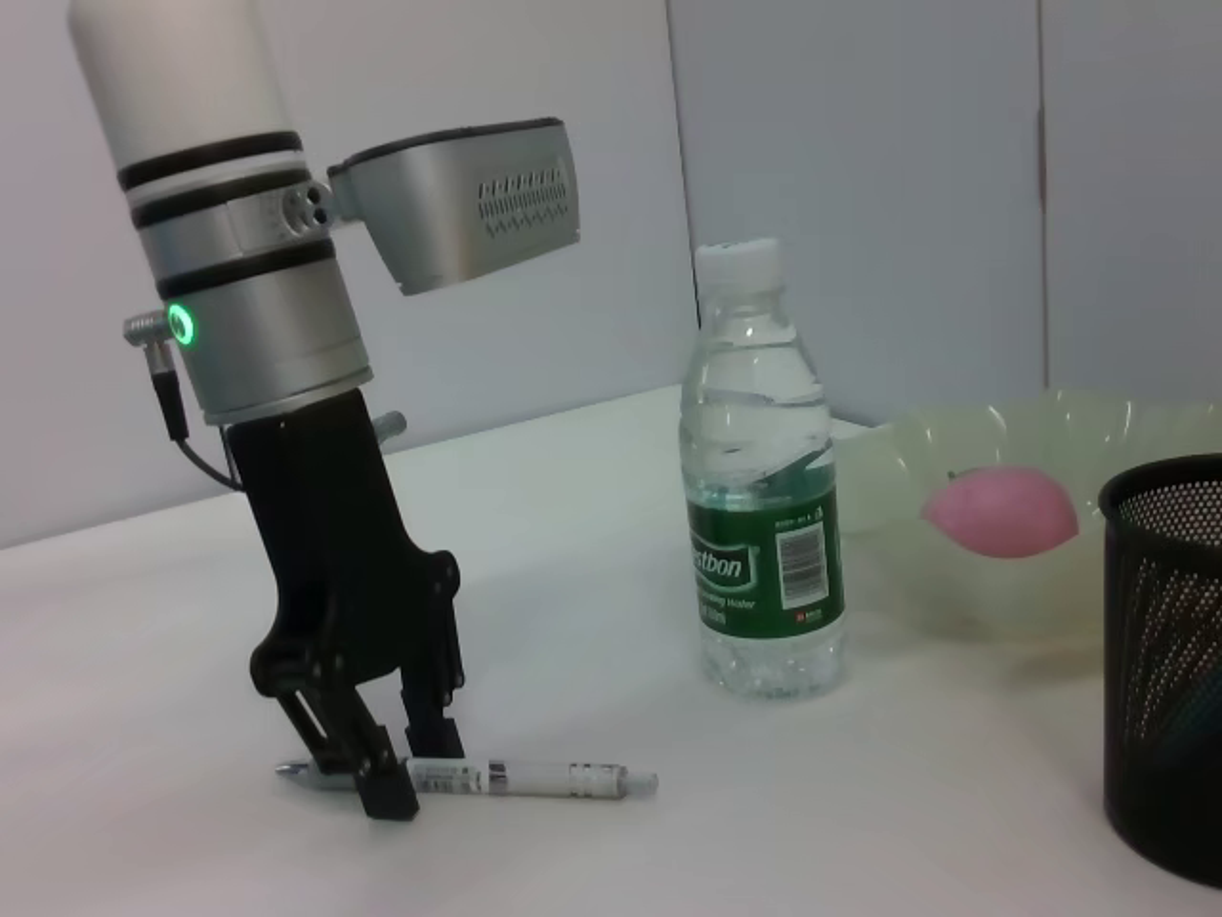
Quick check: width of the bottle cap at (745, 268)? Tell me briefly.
Approximately 0.018 m.
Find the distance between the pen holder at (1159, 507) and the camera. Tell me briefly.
It's roughly 0.363 m from the lens.
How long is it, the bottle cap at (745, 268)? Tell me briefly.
Best guess, 0.030 m.
